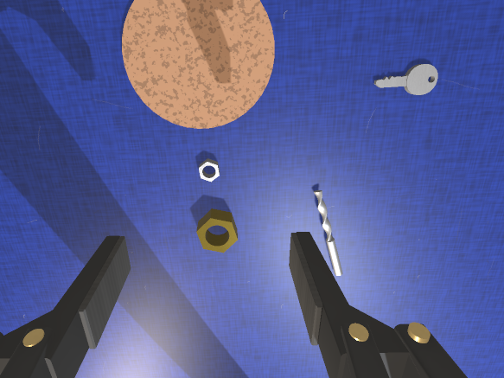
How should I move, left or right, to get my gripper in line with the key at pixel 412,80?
right

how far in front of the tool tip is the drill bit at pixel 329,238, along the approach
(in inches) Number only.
3

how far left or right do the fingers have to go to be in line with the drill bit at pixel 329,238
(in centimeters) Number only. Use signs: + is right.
8

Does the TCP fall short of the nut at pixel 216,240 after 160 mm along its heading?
no

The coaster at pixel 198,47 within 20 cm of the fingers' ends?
yes

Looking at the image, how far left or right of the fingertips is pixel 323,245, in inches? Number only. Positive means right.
3

